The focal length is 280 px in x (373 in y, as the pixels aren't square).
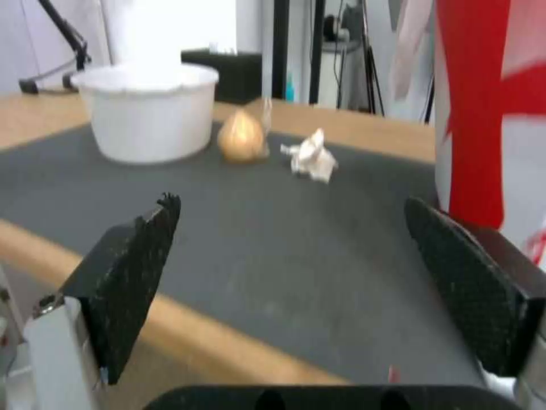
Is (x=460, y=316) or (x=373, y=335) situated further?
(x=373, y=335)

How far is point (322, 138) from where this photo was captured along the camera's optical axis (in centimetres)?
41.9

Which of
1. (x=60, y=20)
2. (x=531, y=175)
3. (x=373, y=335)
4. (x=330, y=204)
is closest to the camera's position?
(x=531, y=175)

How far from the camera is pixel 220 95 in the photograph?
30.19 inches

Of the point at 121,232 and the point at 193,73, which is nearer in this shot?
the point at 121,232

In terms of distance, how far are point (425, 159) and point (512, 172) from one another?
13.78 inches

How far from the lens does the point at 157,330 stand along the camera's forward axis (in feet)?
0.75

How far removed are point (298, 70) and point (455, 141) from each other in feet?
4.27

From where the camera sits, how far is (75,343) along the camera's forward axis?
0.205ft

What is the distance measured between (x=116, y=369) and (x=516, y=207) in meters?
0.23

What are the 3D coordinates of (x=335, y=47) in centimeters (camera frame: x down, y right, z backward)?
(-73.1, 38.7, -175.1)

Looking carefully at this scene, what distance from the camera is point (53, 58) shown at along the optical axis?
111.2cm

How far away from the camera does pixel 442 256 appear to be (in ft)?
0.33

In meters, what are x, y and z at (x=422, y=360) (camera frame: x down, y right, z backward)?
(0.090, 0.111, -0.208)

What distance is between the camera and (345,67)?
190.0 centimetres

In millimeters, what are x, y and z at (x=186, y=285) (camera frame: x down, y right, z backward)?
(58, -82, -257)

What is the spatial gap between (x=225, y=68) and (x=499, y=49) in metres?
0.65

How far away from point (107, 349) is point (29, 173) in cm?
47.3

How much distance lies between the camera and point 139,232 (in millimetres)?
93

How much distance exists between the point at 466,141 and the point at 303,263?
0.16m

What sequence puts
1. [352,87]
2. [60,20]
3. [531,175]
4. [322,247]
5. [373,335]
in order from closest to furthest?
[531,175], [373,335], [322,247], [60,20], [352,87]

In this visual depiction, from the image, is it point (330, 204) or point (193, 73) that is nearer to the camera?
point (330, 204)

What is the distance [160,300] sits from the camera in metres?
0.24
